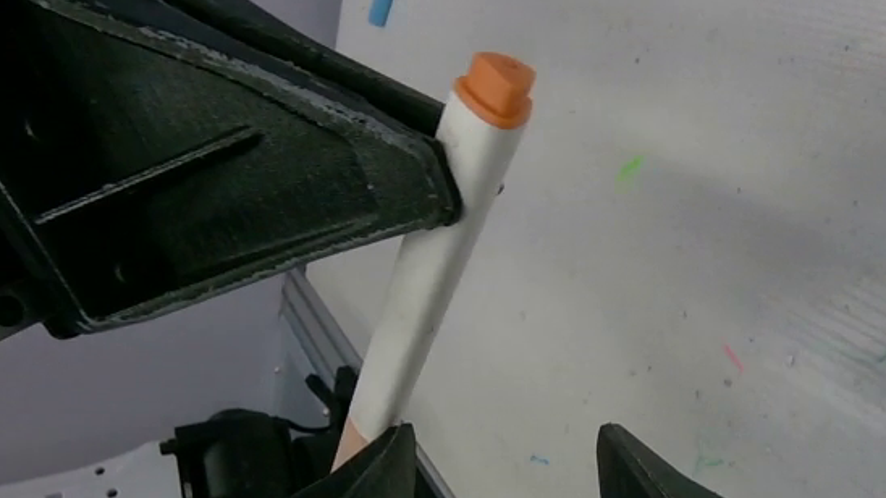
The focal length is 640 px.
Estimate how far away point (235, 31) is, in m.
0.110
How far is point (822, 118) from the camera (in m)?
0.213
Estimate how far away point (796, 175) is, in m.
0.221
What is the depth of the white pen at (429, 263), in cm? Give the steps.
True span ≈ 1.2 cm
Edge pixels: (400, 252), (461, 277)
Span in pixels = sqrt((461 - 400)^2 + (277 - 252)^2) = 66 px
Distance = focal length * true span / span in pixels = 640 * 1.2 / 66 = 11.6 cm
